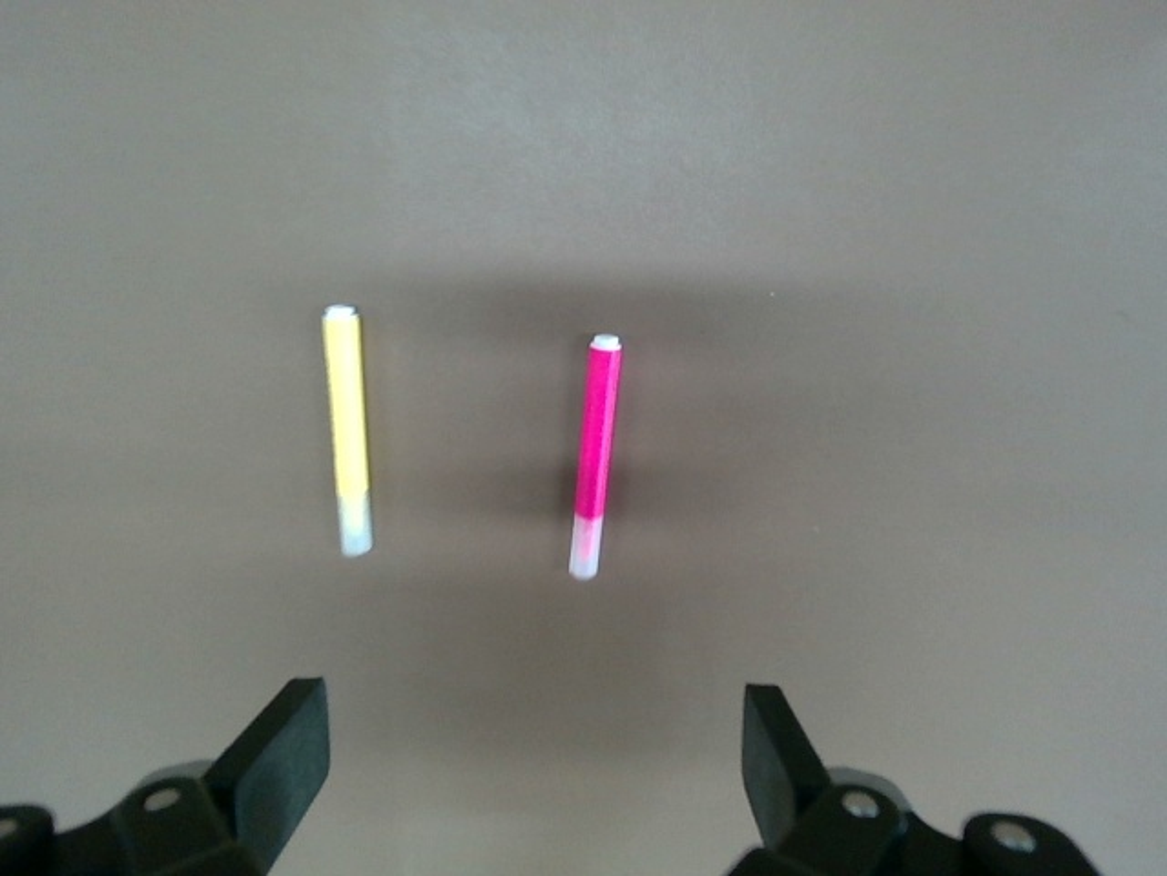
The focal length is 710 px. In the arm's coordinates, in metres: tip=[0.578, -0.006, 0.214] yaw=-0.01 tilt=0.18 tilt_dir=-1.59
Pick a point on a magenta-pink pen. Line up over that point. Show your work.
Magenta-pink pen: pixel (602, 391)
Where the gripper would land: (563, 434)
Error right in the picture: about 0.021 m
Error up in the picture: about 0.026 m
Picture right, in the arm's axes = (cos(yaw), sin(yaw)) = (cos(-0.01), sin(-0.01)) = (1.000, -0.010)
Picture up, in the arm's axes = (-sin(yaw), cos(yaw)) = (0.010, 1.000)
Move = error right * picture right + error up * picture up = 0.021 * (1.000, -0.010) + 0.026 * (0.010, 1.000) = (0.021, 0.026) m
Goal = tip + move = (0.578, -0.006) + (0.021, 0.026) = (0.599, 0.020) m
Length of the move = sqrt(0.021^2 + 0.026^2) = 0.033 m
Lined up before moving (within 0.02 m)? 0.033 >= 0.02, so no
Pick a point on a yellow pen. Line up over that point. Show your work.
Yellow pen: pixel (341, 320)
Where the gripper would land: (563, 434)
Error right in the picture: about -0.107 m
Error up in the picture: about 0.063 m
Picture right, in the arm's axes = (cos(yaw), sin(yaw)) = (cos(-0.01), sin(-0.01)) = (1.000, -0.010)
Picture up, in the arm's axes = (-sin(yaw), cos(yaw)) = (0.010, 1.000)
Move = error right * picture right + error up * picture up = -0.107 * (1.000, -0.010) + 0.063 * (0.010, 1.000) = (-0.106, 0.064) m
Goal = tip + move = (0.578, -0.006) + (-0.106, 0.064) = (0.472, 0.058) m
Length of the move = sqrt((-0.106)^2 + 0.064^2) = 0.124 m
Lined up before moving (within 0.02 m)? 0.124 >= 0.02, so no
